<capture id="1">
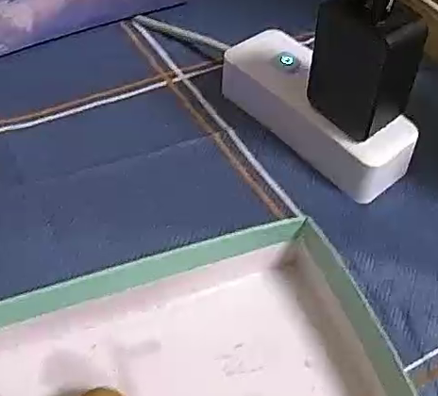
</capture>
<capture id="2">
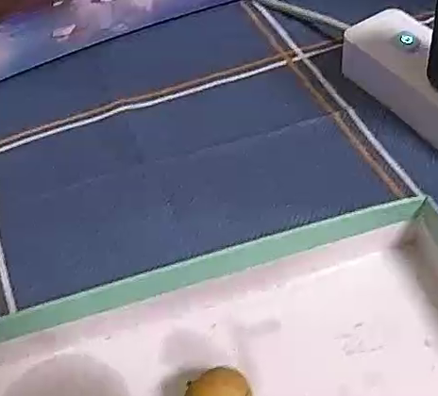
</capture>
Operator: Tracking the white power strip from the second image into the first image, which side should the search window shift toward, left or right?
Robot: left
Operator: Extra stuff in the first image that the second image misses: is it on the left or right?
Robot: right
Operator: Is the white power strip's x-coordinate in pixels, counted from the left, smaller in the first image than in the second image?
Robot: yes
